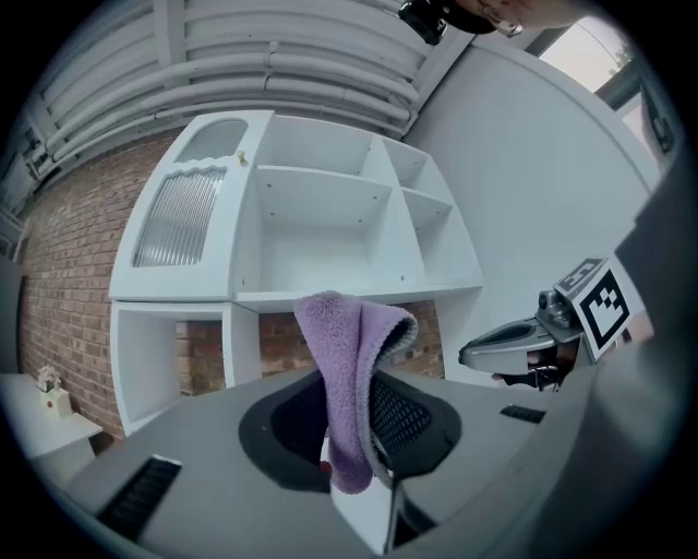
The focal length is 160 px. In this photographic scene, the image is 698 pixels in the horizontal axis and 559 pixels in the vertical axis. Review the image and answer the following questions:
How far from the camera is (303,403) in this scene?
2.59 inches

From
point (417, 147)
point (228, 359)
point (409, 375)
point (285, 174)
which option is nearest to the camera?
point (409, 375)

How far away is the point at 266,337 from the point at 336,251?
39.2 cm

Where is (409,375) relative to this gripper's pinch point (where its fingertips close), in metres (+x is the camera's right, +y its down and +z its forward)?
(0.027, 0.002, -0.025)

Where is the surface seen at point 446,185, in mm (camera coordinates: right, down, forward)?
(410, -400, 584)

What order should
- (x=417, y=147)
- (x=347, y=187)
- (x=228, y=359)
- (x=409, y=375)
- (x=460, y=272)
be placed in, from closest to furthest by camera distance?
1. (x=409, y=375)
2. (x=228, y=359)
3. (x=347, y=187)
4. (x=460, y=272)
5. (x=417, y=147)

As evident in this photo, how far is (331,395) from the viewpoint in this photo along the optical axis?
0.077m

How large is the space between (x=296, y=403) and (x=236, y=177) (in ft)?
1.376

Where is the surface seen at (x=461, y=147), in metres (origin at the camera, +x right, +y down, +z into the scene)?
(0.689, -0.809, 0.735)

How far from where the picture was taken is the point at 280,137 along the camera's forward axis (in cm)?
48.3

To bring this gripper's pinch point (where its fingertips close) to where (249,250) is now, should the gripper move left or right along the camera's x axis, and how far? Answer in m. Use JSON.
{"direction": "left", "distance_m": 0.246}

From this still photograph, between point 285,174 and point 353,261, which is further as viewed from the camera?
point 353,261

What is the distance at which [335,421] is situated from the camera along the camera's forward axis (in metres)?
0.075

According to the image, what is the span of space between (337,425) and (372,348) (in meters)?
0.050

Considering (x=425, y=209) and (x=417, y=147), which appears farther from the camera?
(x=417, y=147)

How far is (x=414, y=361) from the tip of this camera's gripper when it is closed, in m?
0.699

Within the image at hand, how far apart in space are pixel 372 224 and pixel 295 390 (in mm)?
588

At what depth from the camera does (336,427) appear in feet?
0.243

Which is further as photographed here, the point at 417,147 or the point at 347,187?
the point at 417,147

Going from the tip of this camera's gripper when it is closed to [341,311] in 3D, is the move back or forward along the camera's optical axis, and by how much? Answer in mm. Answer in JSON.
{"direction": "back", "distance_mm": 20}

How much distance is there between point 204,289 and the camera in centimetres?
21.6

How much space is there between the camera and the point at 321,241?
1.948 ft

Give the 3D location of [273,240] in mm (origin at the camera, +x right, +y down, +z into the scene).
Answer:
(-266, -134, 535)

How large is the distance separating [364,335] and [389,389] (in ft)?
0.099

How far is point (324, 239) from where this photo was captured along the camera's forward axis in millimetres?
599

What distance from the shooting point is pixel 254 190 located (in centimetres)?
35.7

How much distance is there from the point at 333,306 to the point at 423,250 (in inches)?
28.89
